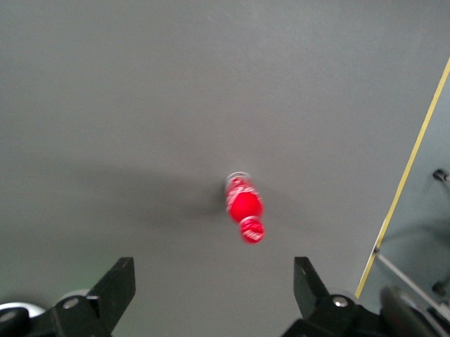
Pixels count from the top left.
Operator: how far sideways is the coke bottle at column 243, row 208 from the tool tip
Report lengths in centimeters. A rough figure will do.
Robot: 3 right
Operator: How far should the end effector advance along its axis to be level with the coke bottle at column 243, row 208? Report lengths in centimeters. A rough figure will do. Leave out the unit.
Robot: 21
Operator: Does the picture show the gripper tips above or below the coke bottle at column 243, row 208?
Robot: below
